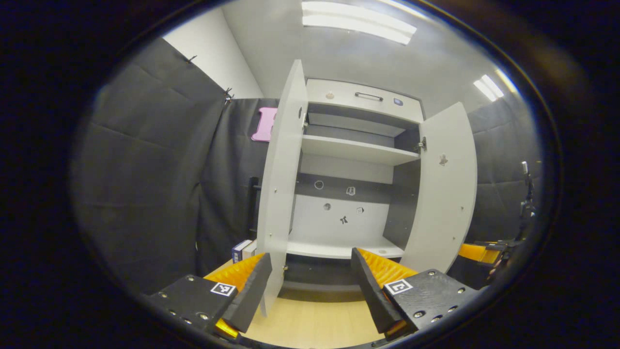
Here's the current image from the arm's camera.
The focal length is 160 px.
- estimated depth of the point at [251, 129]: 98.0 cm.
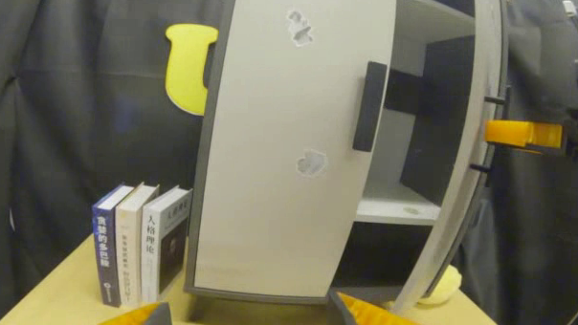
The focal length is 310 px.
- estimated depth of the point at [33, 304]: 38.2 cm.
